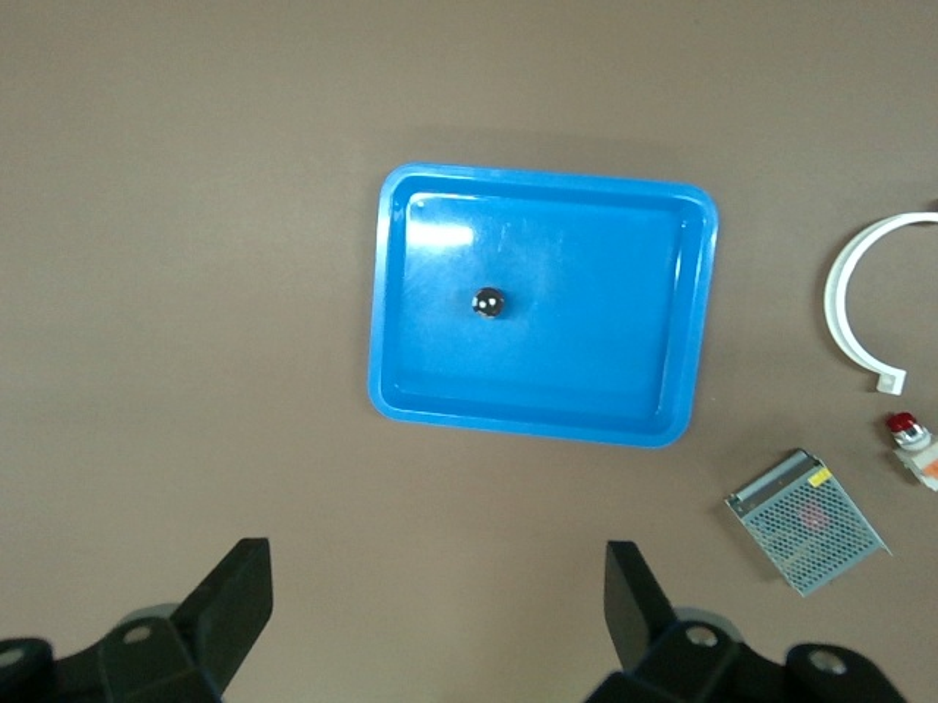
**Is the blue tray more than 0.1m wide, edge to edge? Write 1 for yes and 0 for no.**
1

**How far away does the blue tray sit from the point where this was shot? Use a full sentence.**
In camera coordinates, the blue tray has a depth of 0.589m.

